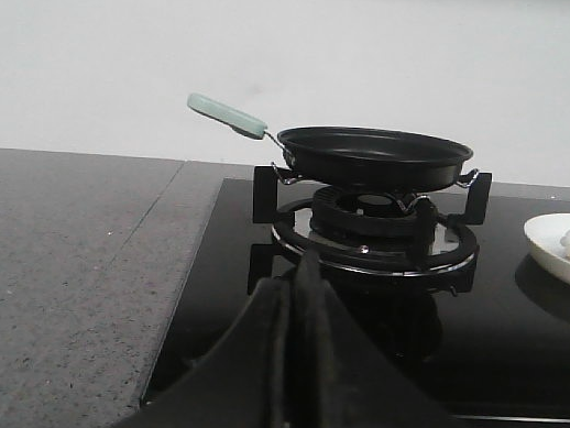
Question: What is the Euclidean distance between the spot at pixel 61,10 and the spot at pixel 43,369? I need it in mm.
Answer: 538 mm

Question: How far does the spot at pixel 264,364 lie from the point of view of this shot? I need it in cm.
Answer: 8.2 cm

